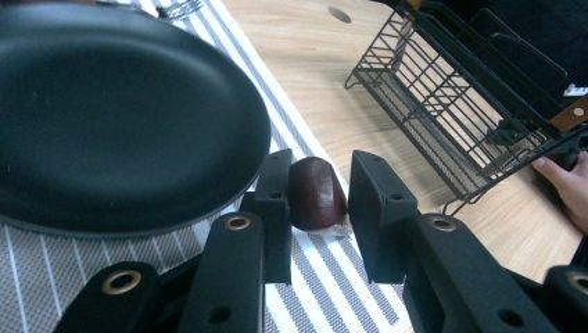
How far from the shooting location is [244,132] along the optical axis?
0.813 feet

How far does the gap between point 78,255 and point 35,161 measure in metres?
0.062

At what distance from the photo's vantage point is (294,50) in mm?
403

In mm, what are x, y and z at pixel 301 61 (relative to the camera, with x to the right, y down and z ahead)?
(10, -137, 393)

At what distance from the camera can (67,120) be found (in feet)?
0.653

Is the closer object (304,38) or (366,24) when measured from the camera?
(304,38)

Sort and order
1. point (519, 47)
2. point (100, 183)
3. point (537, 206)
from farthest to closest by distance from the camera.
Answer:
point (519, 47) → point (537, 206) → point (100, 183)

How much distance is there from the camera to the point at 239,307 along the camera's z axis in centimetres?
4.8

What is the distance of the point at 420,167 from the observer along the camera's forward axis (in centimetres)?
36.5

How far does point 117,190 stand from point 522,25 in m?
1.509

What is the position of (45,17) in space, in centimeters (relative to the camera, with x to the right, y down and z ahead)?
(-18.6, -11.2, 22.3)

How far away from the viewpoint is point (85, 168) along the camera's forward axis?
18.5 cm

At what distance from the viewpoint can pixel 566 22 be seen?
1.063 metres

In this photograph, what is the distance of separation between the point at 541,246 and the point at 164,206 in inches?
17.41

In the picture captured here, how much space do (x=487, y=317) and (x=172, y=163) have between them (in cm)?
20.5

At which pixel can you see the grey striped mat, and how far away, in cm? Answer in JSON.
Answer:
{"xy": [326, 276], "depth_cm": 22.2}

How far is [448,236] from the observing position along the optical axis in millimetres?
66

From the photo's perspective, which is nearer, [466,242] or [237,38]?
[466,242]
